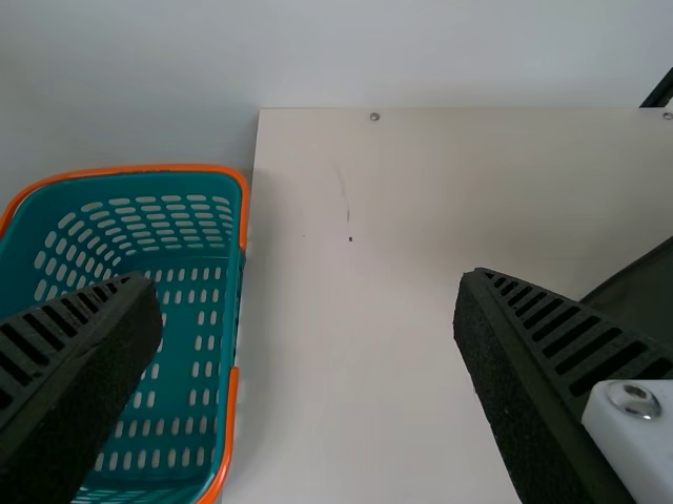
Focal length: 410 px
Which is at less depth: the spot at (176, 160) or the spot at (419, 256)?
the spot at (419, 256)

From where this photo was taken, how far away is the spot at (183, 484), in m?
0.472 m

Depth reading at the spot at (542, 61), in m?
0.559 m

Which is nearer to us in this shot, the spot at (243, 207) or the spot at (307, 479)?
the spot at (307, 479)

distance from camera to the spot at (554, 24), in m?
0.513 m

